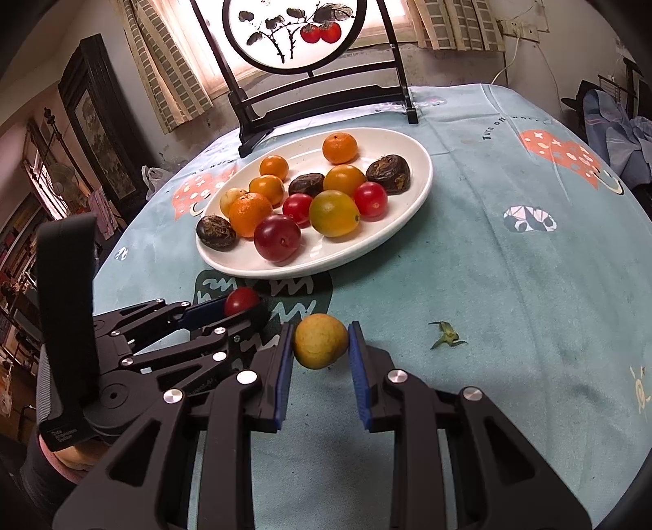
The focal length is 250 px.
Along the optical axis, the plate at (x=326, y=266) is offset behind the small yellow fruit at (x=319, y=342) by 5.9cm.
The camera is separated from the green stem scrap at (x=446, y=335) by 13.5cm.
As for the surface at (x=334, y=306) and the surface at (x=202, y=268), the farther away is the surface at (x=202, y=268).
